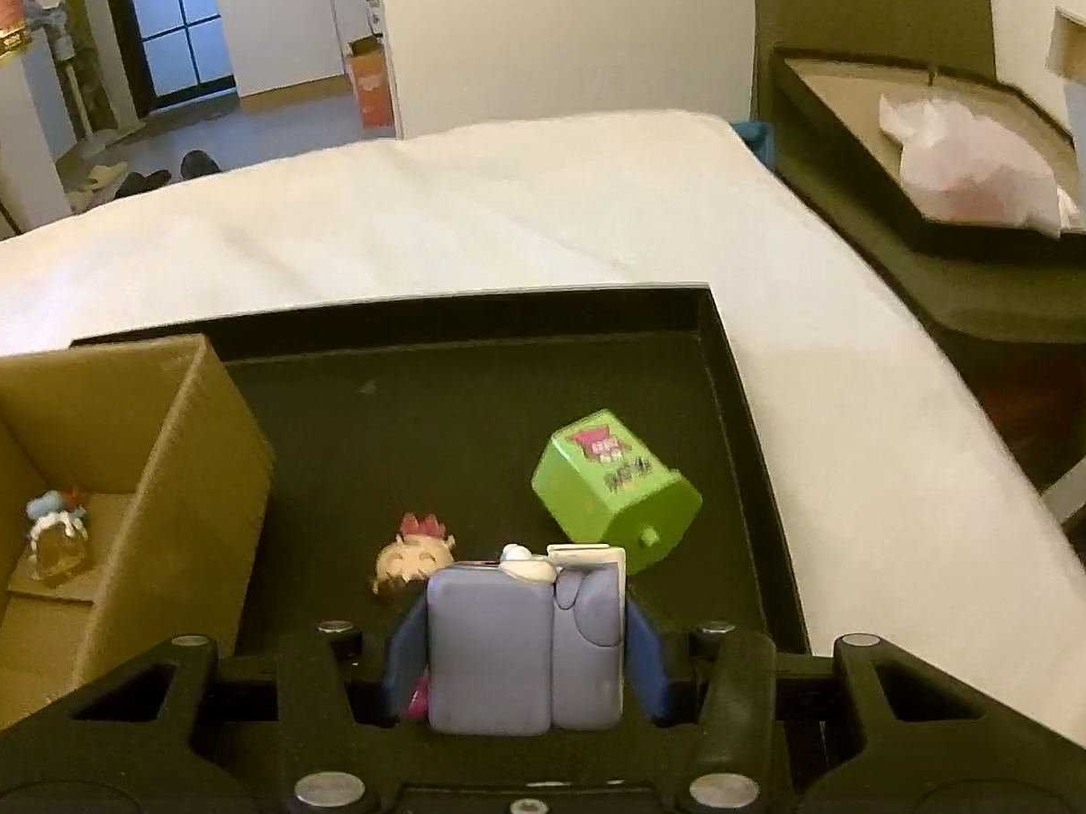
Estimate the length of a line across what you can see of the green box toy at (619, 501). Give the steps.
Real size ~ 6.6 cm
Endpoints: (550, 440), (673, 548)
Size in pixels = sqrt((673 - 550)**2 + (548 - 440)**2) = 164 px
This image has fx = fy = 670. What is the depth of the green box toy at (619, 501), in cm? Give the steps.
Distance from the camera = focal length * real size / size in pixels = 670 * 6.6 / 164 = 27.0 cm
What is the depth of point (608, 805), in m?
0.054
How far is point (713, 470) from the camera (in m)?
0.302
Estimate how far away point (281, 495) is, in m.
0.307
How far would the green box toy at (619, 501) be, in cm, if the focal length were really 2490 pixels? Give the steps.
Distance from the camera = focal length * real size / size in pixels = 2490 * 6.6 / 164 = 100.2 cm
